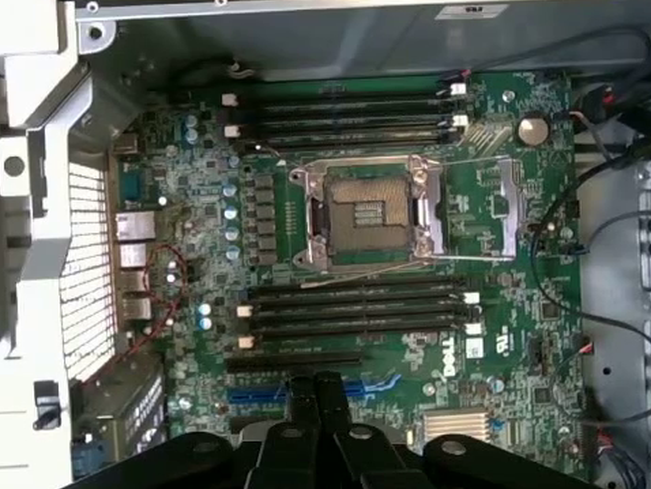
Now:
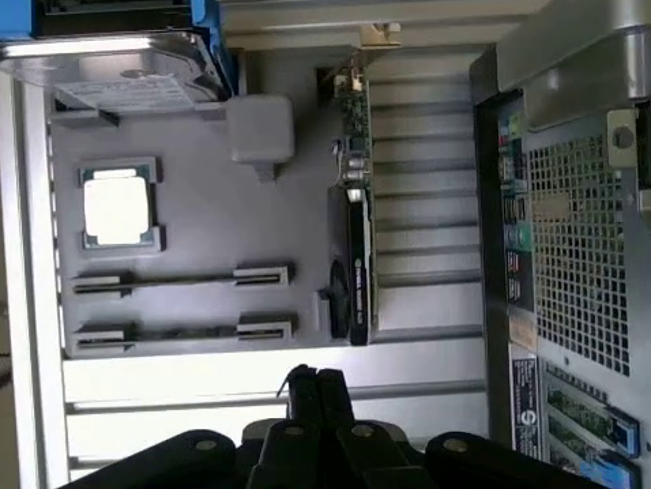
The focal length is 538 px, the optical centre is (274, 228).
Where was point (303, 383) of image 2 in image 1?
on the gripper
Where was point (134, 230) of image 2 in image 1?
out of view
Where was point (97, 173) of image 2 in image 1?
out of view
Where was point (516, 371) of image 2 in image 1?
hidden
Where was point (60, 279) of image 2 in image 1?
out of view
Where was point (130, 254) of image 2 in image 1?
out of view
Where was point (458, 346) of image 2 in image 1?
hidden
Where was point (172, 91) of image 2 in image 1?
out of view
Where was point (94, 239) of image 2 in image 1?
out of view
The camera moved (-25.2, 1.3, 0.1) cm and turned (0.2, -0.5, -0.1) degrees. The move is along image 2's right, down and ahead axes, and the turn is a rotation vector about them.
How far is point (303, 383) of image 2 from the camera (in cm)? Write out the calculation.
Same point in image 1: it moves with the camera, so can't triangulate
Depth by eye ~ 14.1 cm
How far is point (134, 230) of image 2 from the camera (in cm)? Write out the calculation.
Same point in image 1: out of view, so can't triangulate
Depth by eye ~ 35.4 cm
